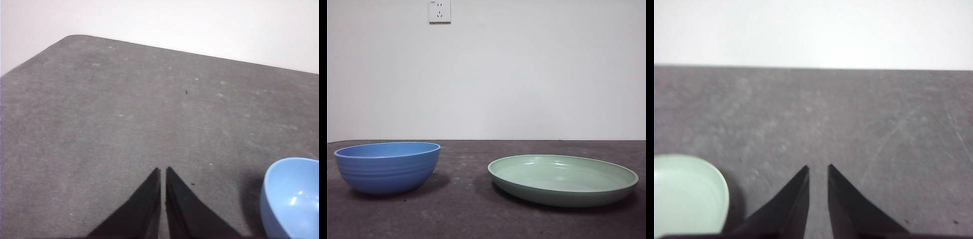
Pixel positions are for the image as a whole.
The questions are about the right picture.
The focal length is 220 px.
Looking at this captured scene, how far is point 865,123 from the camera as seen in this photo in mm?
424

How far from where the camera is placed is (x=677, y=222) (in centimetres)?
24.5

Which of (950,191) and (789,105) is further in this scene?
(789,105)

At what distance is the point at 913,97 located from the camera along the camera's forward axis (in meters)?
0.53

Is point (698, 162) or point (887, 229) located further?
point (698, 162)

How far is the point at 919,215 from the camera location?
252 millimetres

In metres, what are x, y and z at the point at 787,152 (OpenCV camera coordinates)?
(-0.046, 0.052, 0.350)

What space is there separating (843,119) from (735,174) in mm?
219

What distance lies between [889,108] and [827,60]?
28.7 cm

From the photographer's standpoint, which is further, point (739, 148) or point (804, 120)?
point (804, 120)

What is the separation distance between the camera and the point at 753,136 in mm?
388

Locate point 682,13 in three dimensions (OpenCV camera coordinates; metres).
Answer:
(-0.384, -0.298, 0.638)

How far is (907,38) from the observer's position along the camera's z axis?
2.100 ft

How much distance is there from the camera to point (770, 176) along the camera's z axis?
30.5 cm

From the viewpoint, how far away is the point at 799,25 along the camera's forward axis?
2.089ft

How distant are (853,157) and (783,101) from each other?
232 millimetres

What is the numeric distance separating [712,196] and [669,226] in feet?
0.17

